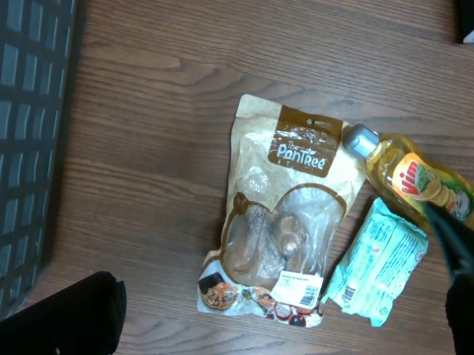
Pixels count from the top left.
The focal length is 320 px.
If you rotated the image a half turn, which side of the brown snack pouch would the teal packet at (386, 251) be on, left or right?
Answer:
left
From the camera's view, to catch the bottle at (415, 181) before it topples sideways into the brown snack pouch, put the support on its right or left side?
Answer:
left
Would at least one of these be false in the camera view: 'the bottle at (415, 181) is left of the gripper', 'the gripper is right of the bottle at (415, 181)'?
Answer:
yes
Cutting the print down the middle and keeping only the left piece, would you still have most of the grey cap at (359, 137)?
Answer:
no
